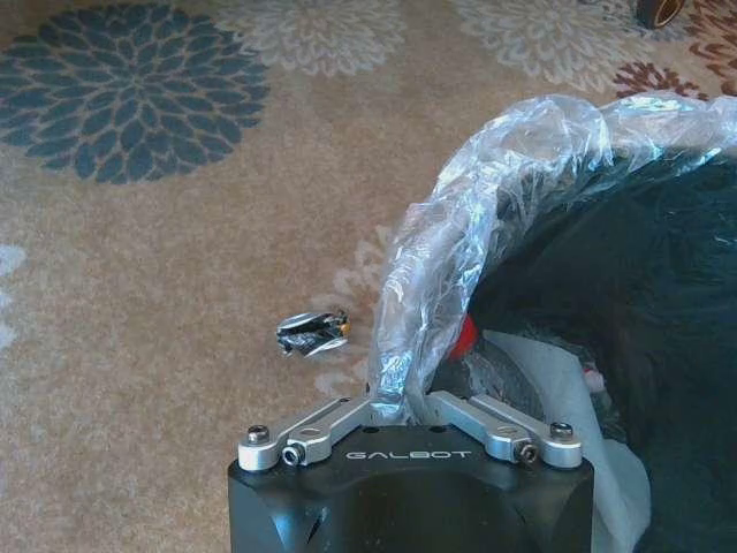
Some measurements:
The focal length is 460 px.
Input: Give me the longest visible dimension of the scrap near x=312, y=332. (in centimetres)
Output: 7.6 cm
Input: narrower than 2.7 cm, the scrap near x=312, y=332?
Output: Nope
Input: How far apart are the liner near x=484, y=207 and the scrap near x=312, y=332 in real space, point to point in centimetres?
Output: 33.6 cm
Input: Camera-wise, the liner near x=484, y=207 or the scrap near x=312, y=332, which is closer?
Output: The liner
